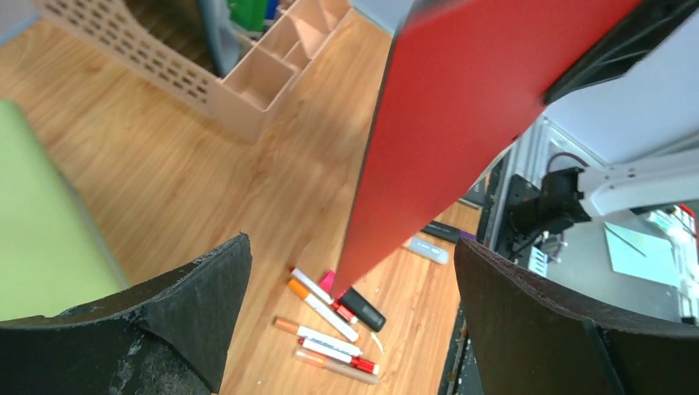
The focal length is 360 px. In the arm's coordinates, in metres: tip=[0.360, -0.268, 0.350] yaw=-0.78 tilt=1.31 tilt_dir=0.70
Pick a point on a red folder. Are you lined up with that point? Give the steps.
Red folder: pixel (440, 73)
Where the gripper would land if lowered straight down: (259, 315)
Gap right in the picture ≈ 0.032 m
Gap up in the picture ≈ 0.077 m
Picture right, in the arm's axes = (cos(yaw), sin(yaw)) = (cos(-0.78), sin(-0.78)) = (0.711, -0.703)
Picture up, in the arm's axes = (-sin(yaw), cos(yaw)) = (0.703, 0.711)
Move = gap right × picture right + gap up × picture up = 0.032 × (0.711, -0.703) + 0.077 × (0.703, 0.711) = (0.077, 0.032) m
Goal = tip + move = (0.360, -0.268) + (0.077, 0.032) = (0.437, -0.236) m
Length of the move = √(0.077² + 0.032²) = 0.083 m
Lined up (within 0.02 m)? 0.083 ≥ 0.02, so no
